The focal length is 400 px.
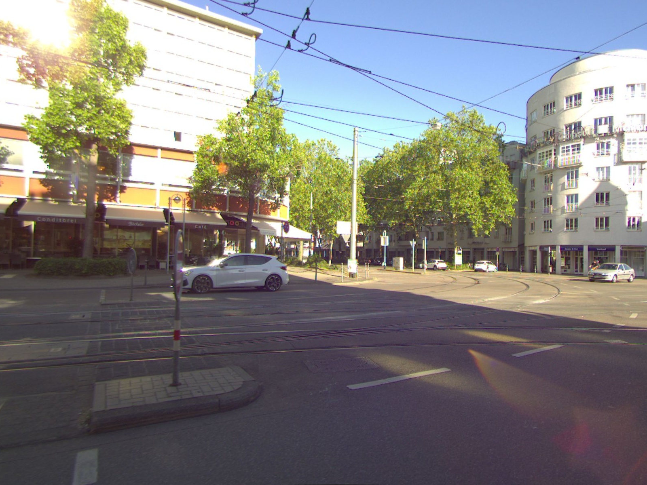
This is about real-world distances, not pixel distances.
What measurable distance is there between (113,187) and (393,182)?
4794 centimetres

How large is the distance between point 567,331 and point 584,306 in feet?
17.2

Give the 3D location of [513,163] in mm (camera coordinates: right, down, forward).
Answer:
(29932, -12022, 61596)

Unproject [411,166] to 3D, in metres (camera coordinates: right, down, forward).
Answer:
(13.00, -10.85, 58.56)

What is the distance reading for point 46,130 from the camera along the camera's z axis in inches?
770

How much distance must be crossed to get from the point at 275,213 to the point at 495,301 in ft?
70.9

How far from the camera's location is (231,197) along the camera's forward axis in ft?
94.1

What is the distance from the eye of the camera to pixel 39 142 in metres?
20.5

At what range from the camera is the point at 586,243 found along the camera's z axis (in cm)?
4640

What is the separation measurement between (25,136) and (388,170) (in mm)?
60552

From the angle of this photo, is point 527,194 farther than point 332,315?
Yes

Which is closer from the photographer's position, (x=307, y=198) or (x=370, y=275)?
(x=370, y=275)

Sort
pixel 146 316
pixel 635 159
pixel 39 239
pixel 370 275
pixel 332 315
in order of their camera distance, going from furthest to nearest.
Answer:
1. pixel 635 159
2. pixel 39 239
3. pixel 370 275
4. pixel 332 315
5. pixel 146 316

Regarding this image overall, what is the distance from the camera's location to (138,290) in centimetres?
1422

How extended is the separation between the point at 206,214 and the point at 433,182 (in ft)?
121

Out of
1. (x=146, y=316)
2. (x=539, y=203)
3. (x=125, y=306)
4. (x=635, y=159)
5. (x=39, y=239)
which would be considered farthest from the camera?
(x=539, y=203)

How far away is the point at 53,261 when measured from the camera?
1950 centimetres

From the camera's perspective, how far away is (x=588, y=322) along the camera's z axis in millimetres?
8672

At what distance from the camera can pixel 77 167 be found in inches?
974

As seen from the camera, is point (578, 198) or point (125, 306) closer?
point (125, 306)

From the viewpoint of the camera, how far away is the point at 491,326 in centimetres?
798

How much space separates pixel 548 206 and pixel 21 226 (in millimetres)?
54101

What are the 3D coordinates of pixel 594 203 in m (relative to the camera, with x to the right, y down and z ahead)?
(31.29, -4.26, 44.63)
